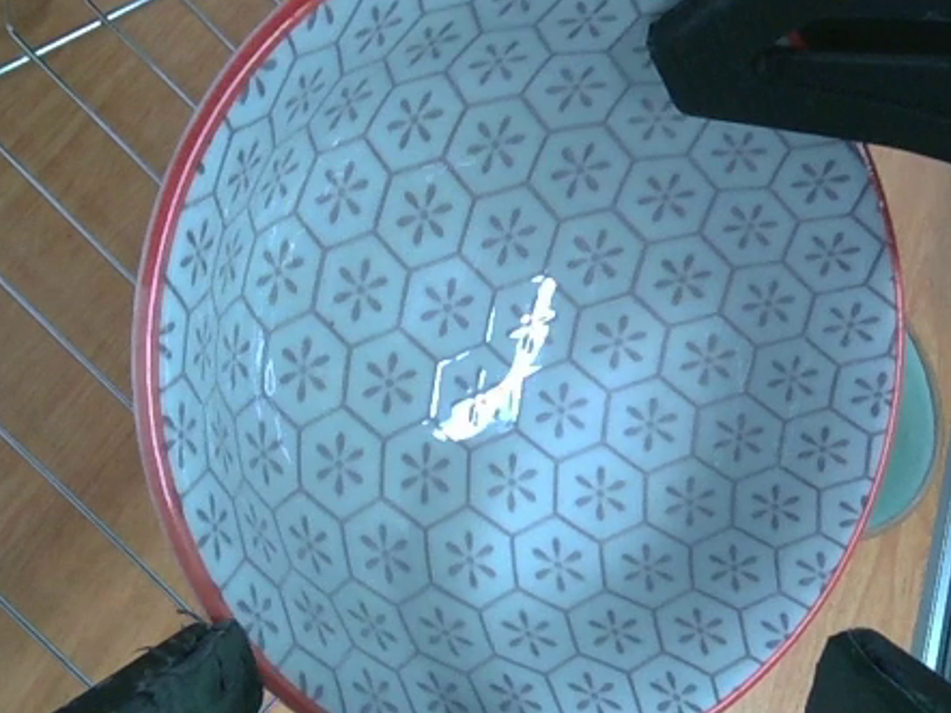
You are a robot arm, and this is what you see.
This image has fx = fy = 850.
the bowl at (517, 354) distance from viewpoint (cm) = 15
